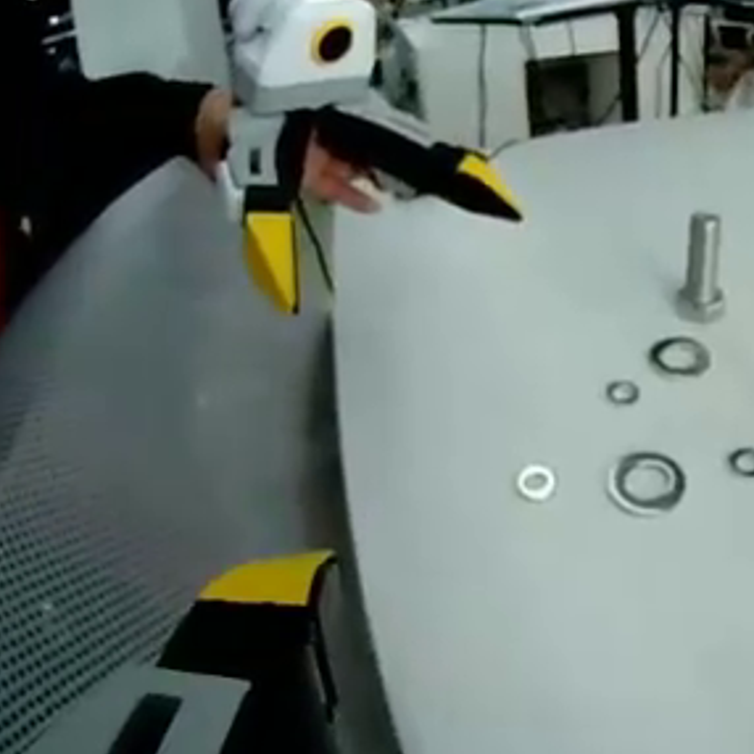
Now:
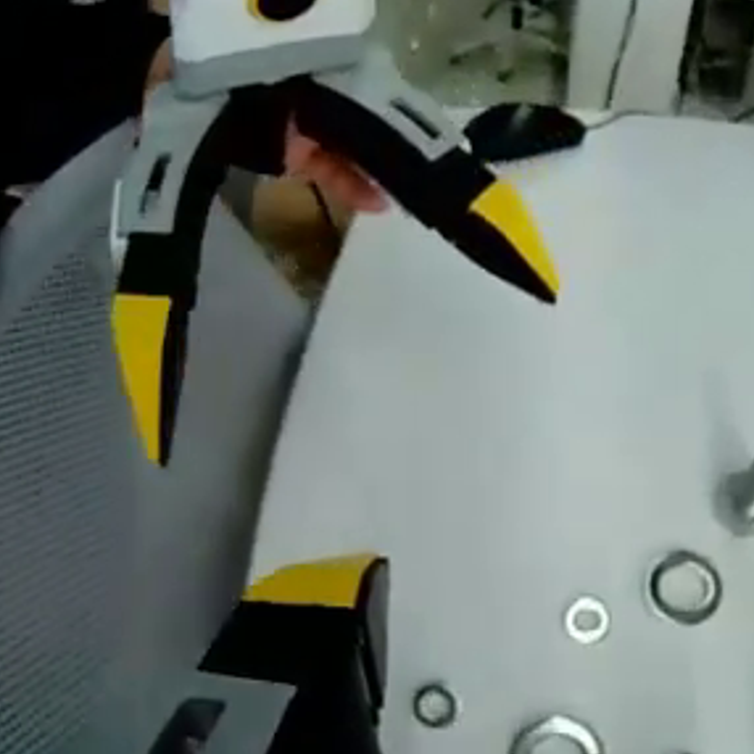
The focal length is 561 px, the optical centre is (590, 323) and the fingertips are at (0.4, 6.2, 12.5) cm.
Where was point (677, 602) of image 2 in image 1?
[679, 364]
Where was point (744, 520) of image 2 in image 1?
[701, 309]
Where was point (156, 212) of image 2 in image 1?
[262, 175]
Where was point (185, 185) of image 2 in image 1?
[276, 163]
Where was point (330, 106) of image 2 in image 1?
[348, 125]
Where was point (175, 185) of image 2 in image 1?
[270, 163]
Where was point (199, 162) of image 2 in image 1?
[278, 152]
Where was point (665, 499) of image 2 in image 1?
[640, 316]
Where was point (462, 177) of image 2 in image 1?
[447, 157]
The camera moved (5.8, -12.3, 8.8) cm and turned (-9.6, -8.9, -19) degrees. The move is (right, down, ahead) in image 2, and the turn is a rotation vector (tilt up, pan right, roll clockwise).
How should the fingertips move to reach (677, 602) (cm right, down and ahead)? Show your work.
Same point in image 1: (679, 364)
Lens distortion: too large to triangulate
Estimated depth ≈ 21.6 cm
Right of the camera ≈ 3.7 cm
Down from the camera ≈ 11.9 cm
From the fingertips = (right, down, depth) − fingertips = (3.7, 11.9, 21.6) − (0.4, 6.2, 12.5) = (3.3, 5.7, 9.1) cm
Between the fingers? no
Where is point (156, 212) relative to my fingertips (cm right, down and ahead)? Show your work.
Same point in image 1: (262, 175)
Lens distortion: too large to triangulate
Estimated depth ≈ 13.5 cm
Right of the camera ≈ -13.6 cm
Down from the camera ≈ -3.5 cm
From the fingertips = (right, down, depth) − fingertips = (-13.6, -3.5, 13.5) − (0.4, 6.2, 12.5) = (-14.0, -9.7, 1.0) cm
Between the fingers? no
